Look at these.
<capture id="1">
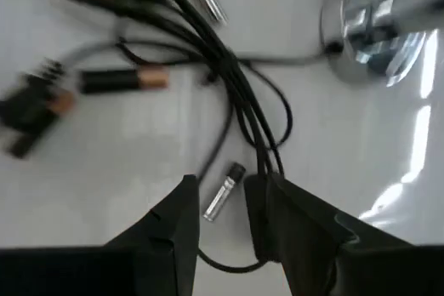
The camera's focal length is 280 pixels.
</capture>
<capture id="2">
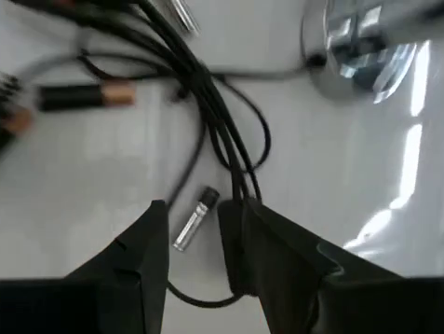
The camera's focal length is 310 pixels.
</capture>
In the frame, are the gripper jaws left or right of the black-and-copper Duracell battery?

right

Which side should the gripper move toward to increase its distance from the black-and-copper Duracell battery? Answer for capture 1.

right

